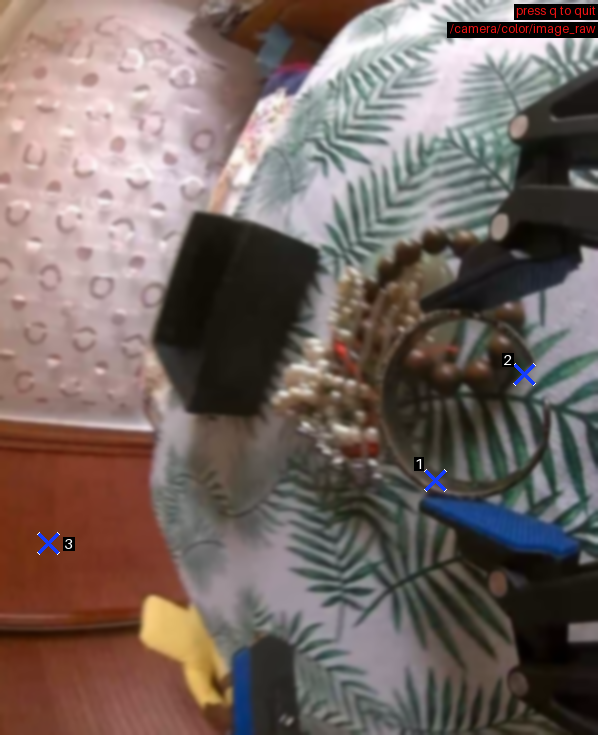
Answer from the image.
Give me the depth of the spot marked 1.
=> About 10.6 cm
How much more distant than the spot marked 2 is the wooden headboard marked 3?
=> About 62.0 cm
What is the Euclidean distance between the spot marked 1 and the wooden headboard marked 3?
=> About 108.2 cm
